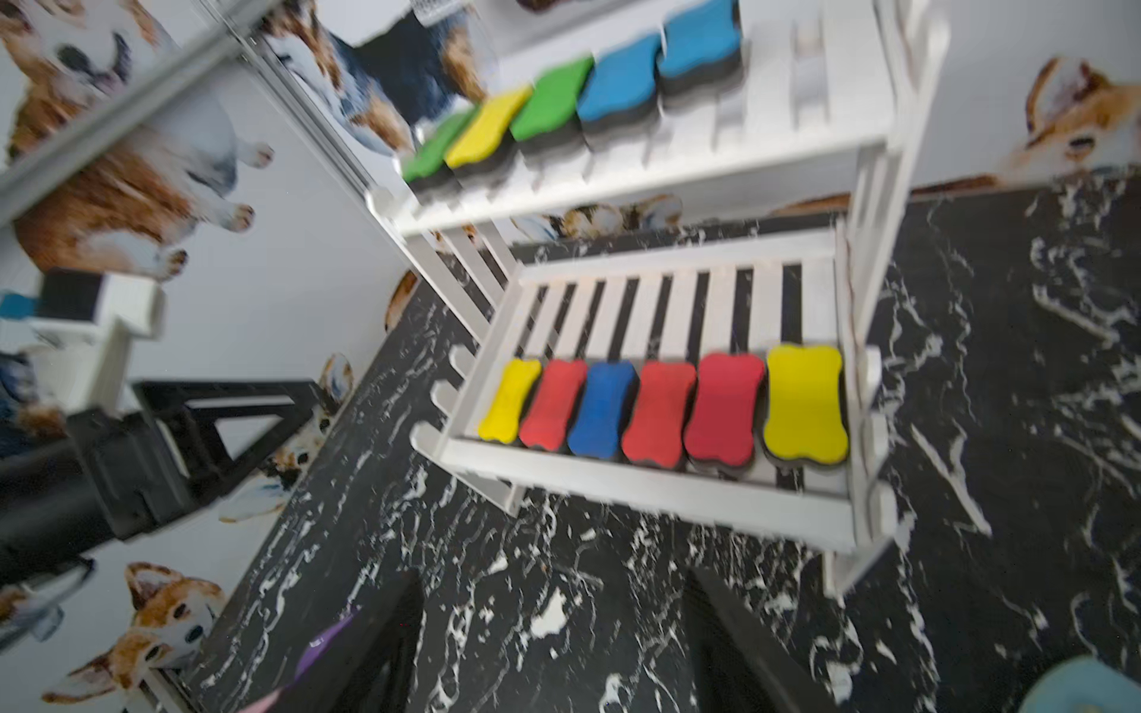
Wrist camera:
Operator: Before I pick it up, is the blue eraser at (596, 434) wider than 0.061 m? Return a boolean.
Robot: False
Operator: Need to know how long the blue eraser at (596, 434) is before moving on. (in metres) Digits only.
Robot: 0.07
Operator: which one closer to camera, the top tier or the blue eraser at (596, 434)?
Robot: top tier
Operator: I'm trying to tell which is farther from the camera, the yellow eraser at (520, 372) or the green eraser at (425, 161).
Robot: yellow eraser
